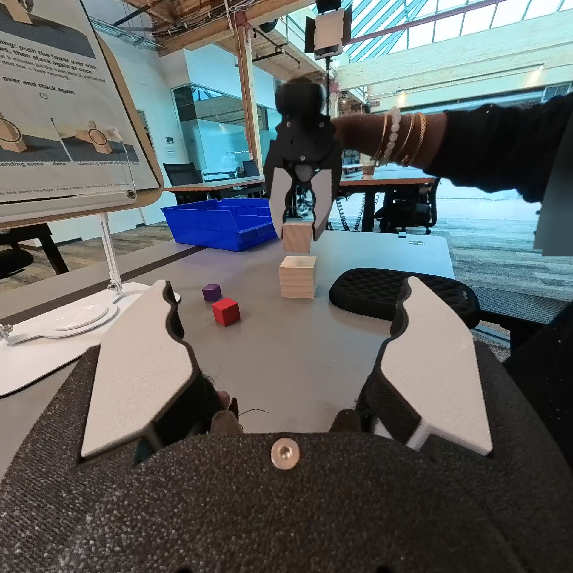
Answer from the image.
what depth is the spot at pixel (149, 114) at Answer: 4543 mm
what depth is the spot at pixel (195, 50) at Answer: 4541 mm
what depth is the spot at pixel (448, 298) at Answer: 302 mm
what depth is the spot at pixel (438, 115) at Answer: 333 mm
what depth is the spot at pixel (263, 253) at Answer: 581 mm
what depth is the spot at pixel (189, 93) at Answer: 4769 mm
